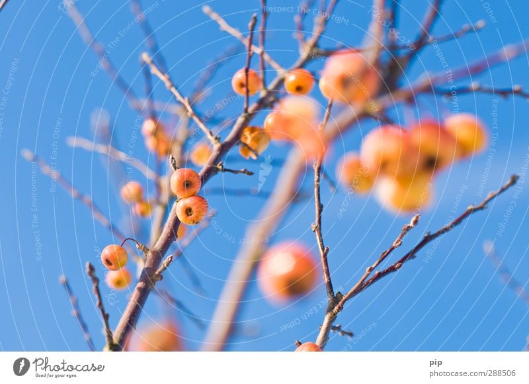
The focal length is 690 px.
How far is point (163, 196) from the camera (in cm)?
72.6
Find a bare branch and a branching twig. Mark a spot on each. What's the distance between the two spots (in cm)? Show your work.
Bare branch: at (318, 216), depth ≈ 54.5 cm
Branching twig: at (407, 256), depth ≈ 52.3 cm
Offset across the image ≈ 7.2 cm
Depth offset = 54.5 − 52.3 = 2.2 cm
Distance = √(offset across the image² + depth offset²) = √(7.2² + 2.2²) = 7.5 cm
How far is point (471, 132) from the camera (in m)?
0.539
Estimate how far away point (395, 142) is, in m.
0.520
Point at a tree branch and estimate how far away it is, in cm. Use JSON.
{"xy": [101, 307], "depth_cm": 52.4}
